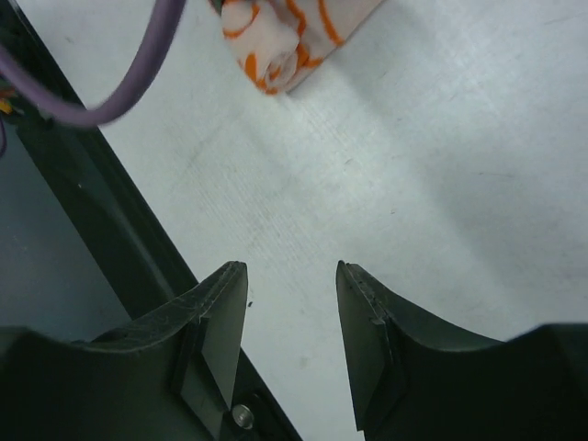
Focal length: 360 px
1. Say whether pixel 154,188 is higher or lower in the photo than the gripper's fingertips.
higher
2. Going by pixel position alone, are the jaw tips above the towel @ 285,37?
no
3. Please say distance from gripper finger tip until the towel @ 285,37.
19 centimetres
